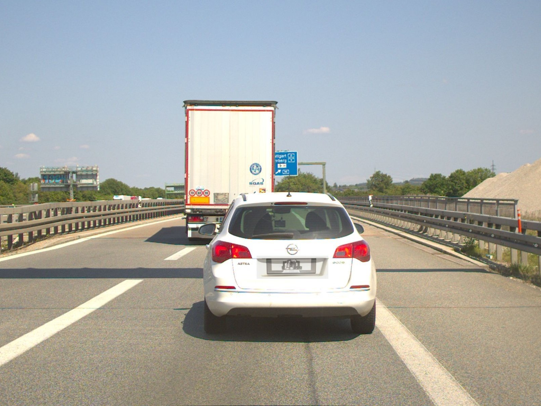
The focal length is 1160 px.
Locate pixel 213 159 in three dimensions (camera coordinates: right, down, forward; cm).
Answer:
(-160, -120, 3227)

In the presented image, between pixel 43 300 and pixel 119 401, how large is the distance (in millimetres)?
7751

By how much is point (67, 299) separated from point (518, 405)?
29.7 ft

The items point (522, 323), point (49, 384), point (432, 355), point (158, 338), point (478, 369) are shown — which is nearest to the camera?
point (49, 384)

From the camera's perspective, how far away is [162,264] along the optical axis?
23.3m

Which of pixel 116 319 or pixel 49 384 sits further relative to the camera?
pixel 116 319

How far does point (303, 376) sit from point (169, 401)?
1.54 meters

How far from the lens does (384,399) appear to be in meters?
8.36

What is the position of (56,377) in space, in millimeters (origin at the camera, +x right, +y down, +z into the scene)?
(-1727, 1396, 9356)

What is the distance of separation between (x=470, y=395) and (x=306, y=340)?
3.14 m

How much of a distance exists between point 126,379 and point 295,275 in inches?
86.3

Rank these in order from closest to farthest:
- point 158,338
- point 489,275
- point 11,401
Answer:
point 11,401 → point 158,338 → point 489,275

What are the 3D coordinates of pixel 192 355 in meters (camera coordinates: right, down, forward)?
(-0.71, 1.38, 10.55)

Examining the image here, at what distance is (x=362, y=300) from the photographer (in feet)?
34.7

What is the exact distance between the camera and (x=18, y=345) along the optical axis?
37.0 ft

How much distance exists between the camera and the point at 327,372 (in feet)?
31.6

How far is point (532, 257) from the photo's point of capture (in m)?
22.5

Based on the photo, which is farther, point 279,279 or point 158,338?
point 158,338

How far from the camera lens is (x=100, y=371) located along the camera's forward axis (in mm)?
9697

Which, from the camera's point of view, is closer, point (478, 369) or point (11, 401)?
point (11, 401)

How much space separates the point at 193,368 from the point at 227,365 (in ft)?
1.58

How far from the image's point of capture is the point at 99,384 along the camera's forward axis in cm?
900

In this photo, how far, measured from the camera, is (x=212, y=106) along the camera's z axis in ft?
105
